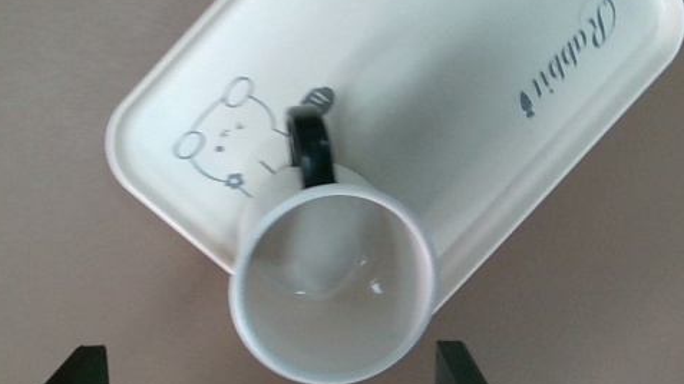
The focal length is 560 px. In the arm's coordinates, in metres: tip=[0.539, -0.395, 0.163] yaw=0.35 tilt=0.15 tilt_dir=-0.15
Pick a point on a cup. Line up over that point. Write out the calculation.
Cup: at (336, 293)
Spot straight below the gripper: (255, 208)
Error right in the picture ≈ 0.046 m
Error up in the picture ≈ -0.054 m
Picture right, in the arm's axes = (cos(yaw), sin(yaw)) = (cos(0.35), sin(0.35)) = (0.939, 0.343)
Picture up, in the arm's axes = (-sin(yaw), cos(yaw)) = (-0.343, 0.939)
Move = error right × picture right + error up × picture up = 0.046 × (0.939, 0.343) + (-0.054) × (-0.343, 0.939) = (0.062, -0.035) m
New position = tip + move = (0.539, -0.395) + (0.062, -0.035) = (0.601, -0.430) m
Length of the move = √(0.062² + (-0.035)²) = 0.071 m
Already lined up (within 0.02 m)? 0.071 ≥ 0.02, so no
